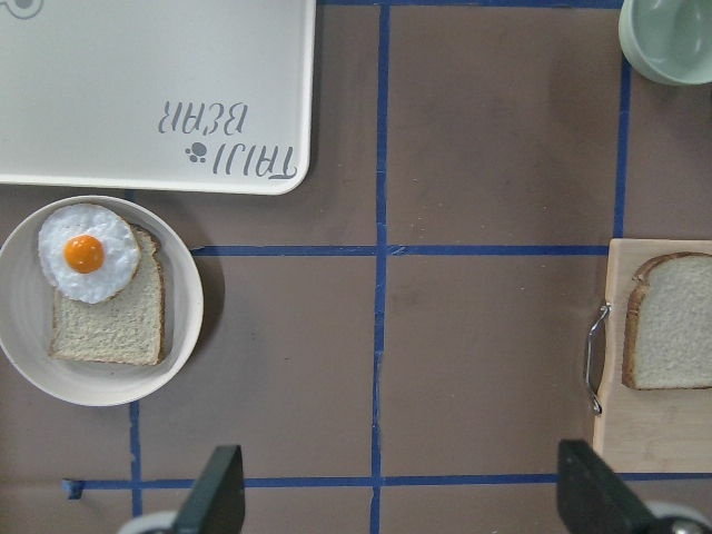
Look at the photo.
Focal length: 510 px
How far away is the egg from the hand's fingertips?
=> 15.3 inches
How far away is the plate seen at (78, 383) from the hand's fingertips?
=> 16.5 inches
